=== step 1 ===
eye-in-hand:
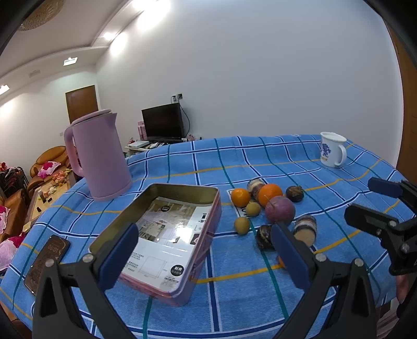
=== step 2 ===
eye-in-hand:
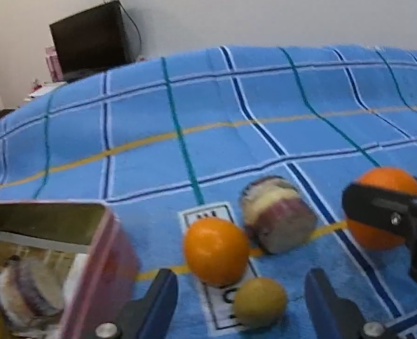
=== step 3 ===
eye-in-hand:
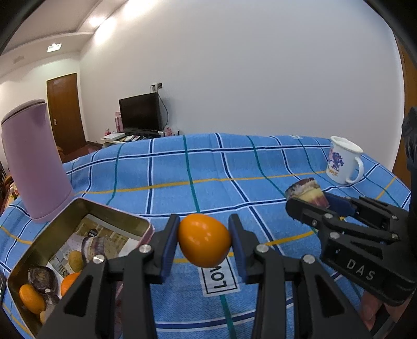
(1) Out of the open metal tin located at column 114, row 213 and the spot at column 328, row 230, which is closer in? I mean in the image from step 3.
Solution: the spot at column 328, row 230
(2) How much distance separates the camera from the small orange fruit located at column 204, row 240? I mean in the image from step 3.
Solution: about 4 inches
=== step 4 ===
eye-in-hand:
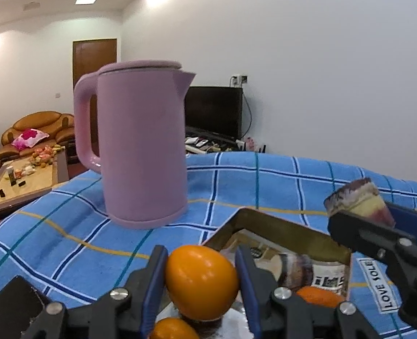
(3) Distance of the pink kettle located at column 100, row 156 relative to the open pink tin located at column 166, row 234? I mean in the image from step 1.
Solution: about 10 inches
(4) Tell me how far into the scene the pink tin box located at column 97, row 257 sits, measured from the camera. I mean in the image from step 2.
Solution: about 5 inches
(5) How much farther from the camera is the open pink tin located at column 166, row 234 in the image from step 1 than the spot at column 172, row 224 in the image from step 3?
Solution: 6 inches
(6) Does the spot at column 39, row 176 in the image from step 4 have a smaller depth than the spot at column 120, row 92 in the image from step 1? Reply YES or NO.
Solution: YES
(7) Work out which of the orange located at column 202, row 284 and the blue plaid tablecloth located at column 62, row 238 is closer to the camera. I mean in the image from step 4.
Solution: the orange
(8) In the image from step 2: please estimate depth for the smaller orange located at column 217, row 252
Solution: about 6 inches
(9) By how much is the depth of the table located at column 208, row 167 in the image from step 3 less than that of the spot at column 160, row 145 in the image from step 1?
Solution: 67 inches
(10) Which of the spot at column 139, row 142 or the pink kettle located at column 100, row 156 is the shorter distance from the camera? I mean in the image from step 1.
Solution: the pink kettle located at column 100, row 156
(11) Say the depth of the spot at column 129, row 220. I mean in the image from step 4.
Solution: about 12 inches
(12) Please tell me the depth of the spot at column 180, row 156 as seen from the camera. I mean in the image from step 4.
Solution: about 12 inches
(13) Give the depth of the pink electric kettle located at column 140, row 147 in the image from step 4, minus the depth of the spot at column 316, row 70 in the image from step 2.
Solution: -2 inches
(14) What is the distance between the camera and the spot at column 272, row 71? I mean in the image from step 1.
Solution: about 43 inches
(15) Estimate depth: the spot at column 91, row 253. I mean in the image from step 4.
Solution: about 9 inches
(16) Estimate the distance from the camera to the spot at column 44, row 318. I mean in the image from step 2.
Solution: about 5 inches
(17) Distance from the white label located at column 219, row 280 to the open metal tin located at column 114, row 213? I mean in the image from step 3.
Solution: about 6 inches
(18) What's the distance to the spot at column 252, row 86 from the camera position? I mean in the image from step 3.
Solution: about 44 inches
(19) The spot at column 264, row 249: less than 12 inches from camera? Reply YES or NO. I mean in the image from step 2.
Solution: YES
